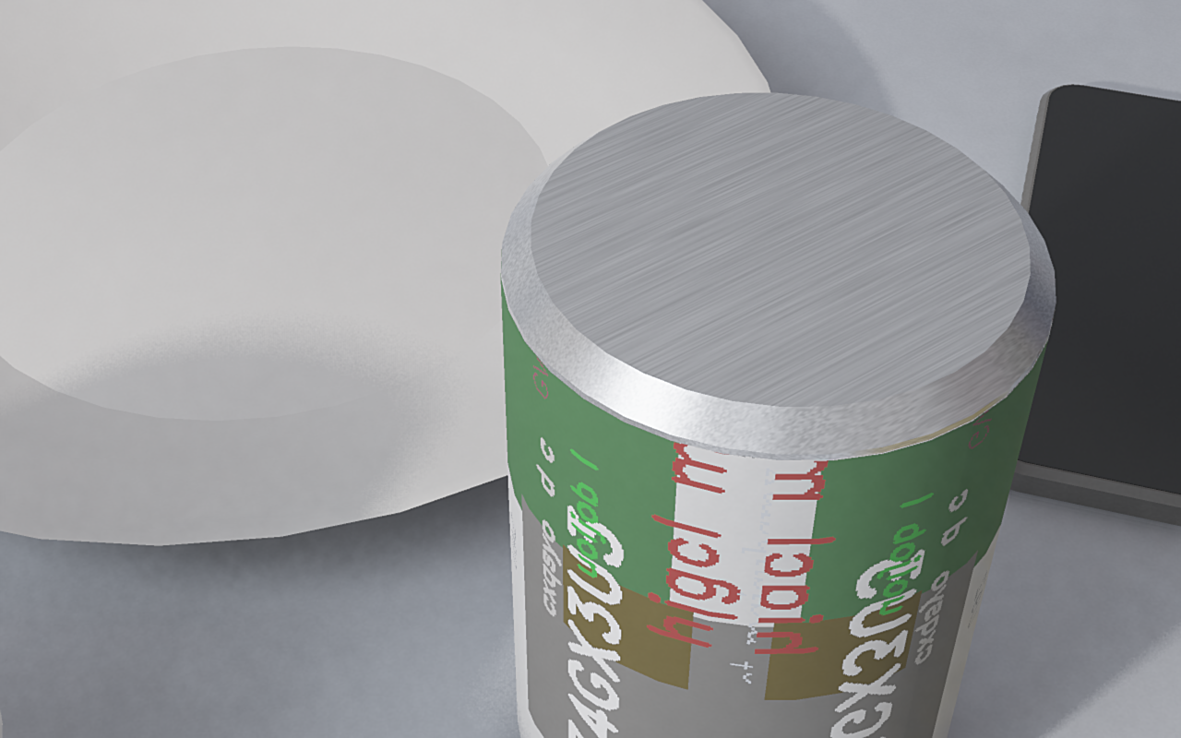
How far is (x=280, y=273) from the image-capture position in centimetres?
38.6

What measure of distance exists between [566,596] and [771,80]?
24.0 centimetres

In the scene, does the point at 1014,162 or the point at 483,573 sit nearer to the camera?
the point at 483,573

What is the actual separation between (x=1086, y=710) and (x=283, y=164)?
0.738ft

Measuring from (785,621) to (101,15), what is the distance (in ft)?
0.988

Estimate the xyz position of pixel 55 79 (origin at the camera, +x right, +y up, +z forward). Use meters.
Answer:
(-0.136, 0.074, 0.438)

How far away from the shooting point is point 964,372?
0.689 feet

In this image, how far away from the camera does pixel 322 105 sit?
0.434 m

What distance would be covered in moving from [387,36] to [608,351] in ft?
0.863

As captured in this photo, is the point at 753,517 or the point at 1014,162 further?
the point at 1014,162

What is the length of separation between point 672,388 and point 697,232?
0.030 metres

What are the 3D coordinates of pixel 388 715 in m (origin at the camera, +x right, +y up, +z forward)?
(-0.036, -0.061, 0.304)

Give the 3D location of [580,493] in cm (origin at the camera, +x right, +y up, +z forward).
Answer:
(-0.1, -1.6, 22.5)

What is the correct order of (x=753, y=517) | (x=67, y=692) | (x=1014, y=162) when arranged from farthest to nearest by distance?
(x=1014, y=162), (x=67, y=692), (x=753, y=517)

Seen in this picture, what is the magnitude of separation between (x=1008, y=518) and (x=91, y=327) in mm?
197

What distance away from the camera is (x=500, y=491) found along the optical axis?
1.128 feet

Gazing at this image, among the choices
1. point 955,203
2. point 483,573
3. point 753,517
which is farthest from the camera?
point 483,573

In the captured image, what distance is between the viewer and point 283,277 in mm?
385

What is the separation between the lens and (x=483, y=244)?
394 millimetres

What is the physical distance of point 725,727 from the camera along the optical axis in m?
0.243

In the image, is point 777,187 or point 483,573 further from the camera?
point 483,573

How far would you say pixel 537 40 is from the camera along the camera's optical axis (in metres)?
0.444

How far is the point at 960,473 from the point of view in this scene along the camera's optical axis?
21.7 centimetres
